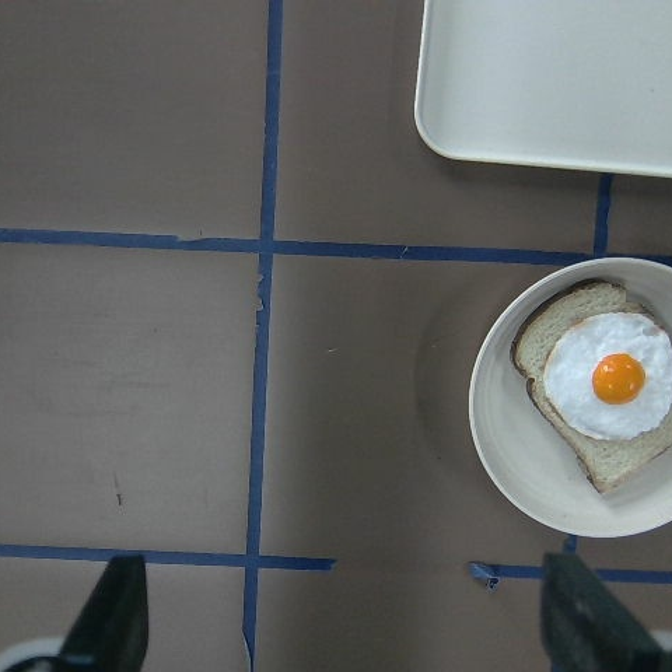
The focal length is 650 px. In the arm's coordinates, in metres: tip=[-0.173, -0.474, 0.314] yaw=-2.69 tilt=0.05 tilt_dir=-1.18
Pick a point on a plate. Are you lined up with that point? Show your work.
Plate: pixel (528, 461)
Going straight down, the gripper lands at: (307, 388)
Error right in the picture ≈ 0.162 m
Error up in the picture ≈ -0.058 m
Picture right, in the arm's axes = (cos(yaw), sin(yaw)) = (cos(-2.69), sin(-2.69)) = (-0.900, -0.436)
Picture up, in the arm's axes = (-sin(yaw), cos(yaw)) = (0.436, -0.900)
Move = error right × picture right + error up × picture up = 0.162 × (-0.900, -0.436) + (-0.058) × (0.436, -0.900) = (-0.171, -0.018) m
Target = tip + move = (-0.173, -0.474) + (-0.171, -0.018) = (-0.344, -0.492) m
Length of the move = √((-0.171)² + (-0.018)²) = 0.172 m
Lined up (within 0.02 m)? 0.172 ≥ 0.02, so no
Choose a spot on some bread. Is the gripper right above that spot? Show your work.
Bread: pixel (609, 462)
Going straight down, the gripper lands at: (307, 388)
Error right in the picture ≈ 0.216 m
Error up in the picture ≈ -0.057 m
Picture right, in the arm's axes = (cos(yaw), sin(yaw)) = (cos(-2.69), sin(-2.69)) = (-0.900, -0.436)
Picture up, in the arm's axes = (-sin(yaw), cos(yaw)) = (0.436, -0.900)
Move = error right × picture right + error up × picture up = 0.216 × (-0.900, -0.436) + (-0.057) × (0.436, -0.900) = (-0.219, -0.043) m
Target = tip + move = (-0.173, -0.474) + (-0.219, -0.043) = (-0.392, -0.517) m
Length of the move = √((-0.219)² + (-0.043)²) = 0.223 m
Lined up (within 0.02 m)? 0.223 ≥ 0.02, so no
